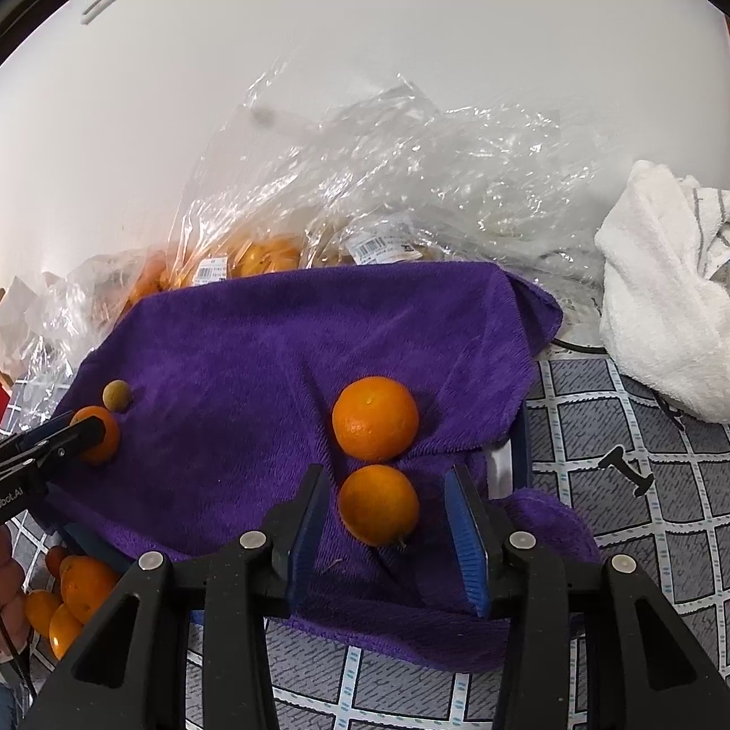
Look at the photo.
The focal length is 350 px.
Hey, how would you shift the orange at 375,412 so it ends up where the white cloth at 680,323 is? Use the camera's left/right, up/down and forward/back. Roughly is fine.
Right 153 millimetres, up 43 millimetres, back 22 millimetres.
Would the robot find the orange at 375,412 too wide for its fingers, which open to 50 millimetres?
No.
